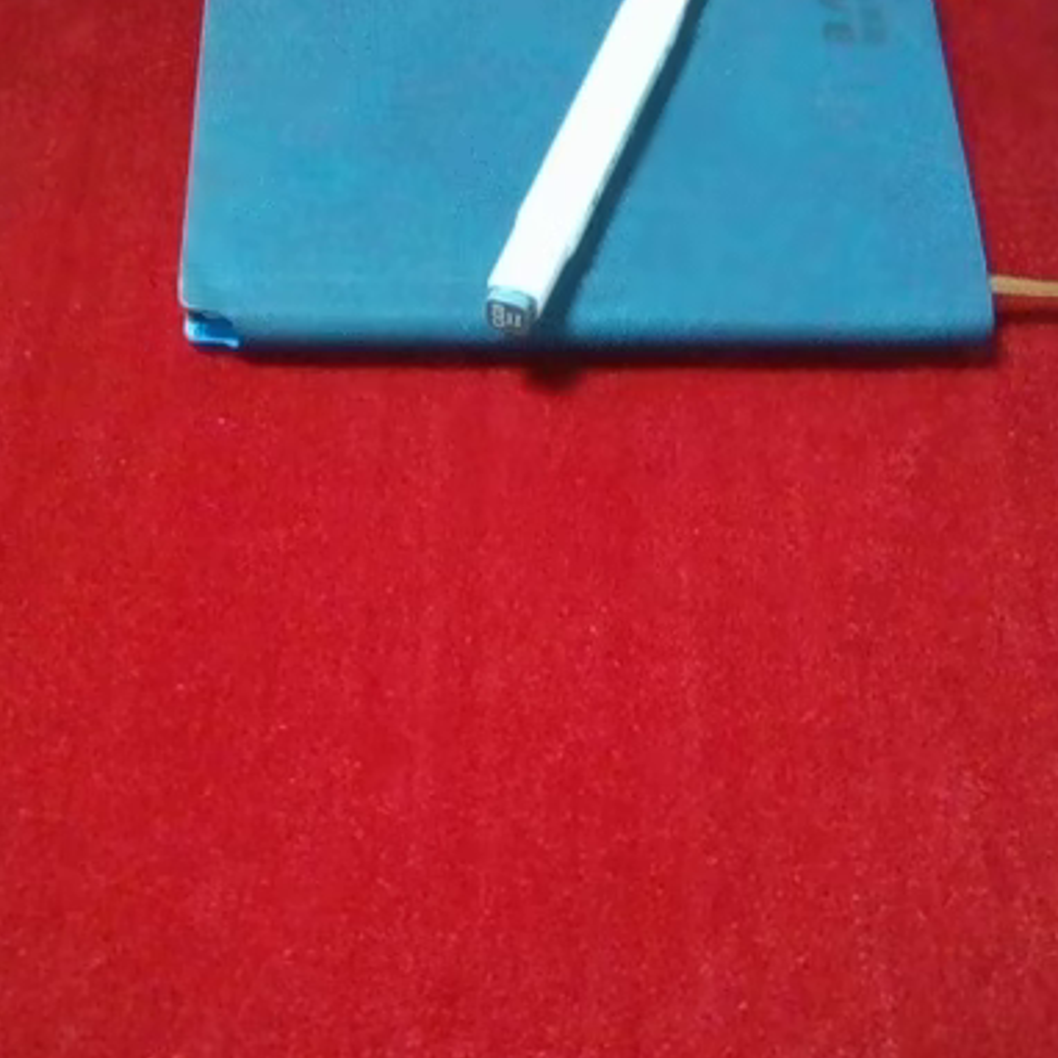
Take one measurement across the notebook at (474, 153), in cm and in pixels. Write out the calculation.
Actual size ~ 21.0 cm
Edge pixels: (192, 153), (962, 153)
Apparent size = 962 - 192 = 770 px
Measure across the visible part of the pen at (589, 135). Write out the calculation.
Actual size ~ 1.8 cm
Edge pixels: (561, 122), (620, 151)
Apparent size = sqrt((620 - 561)**2 + (151 - 122)**2) = 66 px
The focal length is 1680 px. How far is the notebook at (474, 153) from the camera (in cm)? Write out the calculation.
Depth = focal length * actual size / apparent size = 1680 * 21.0 / 770 = 45.8 cm
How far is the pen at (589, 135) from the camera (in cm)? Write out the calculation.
Depth = focal length * actual size / apparent size = 1680 * 1.8 / 66 = 45.8 cm
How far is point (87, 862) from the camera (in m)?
0.372
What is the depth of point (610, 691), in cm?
39.6
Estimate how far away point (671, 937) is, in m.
0.365
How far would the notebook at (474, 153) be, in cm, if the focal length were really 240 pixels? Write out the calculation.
Depth = focal length * actual size / apparent size = 240 * 21.0 / 770 = 6.5 cm
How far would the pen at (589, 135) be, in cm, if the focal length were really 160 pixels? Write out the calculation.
Depth = focal length * actual size / apparent size = 160 * 1.8 / 66 = 4.4 cm
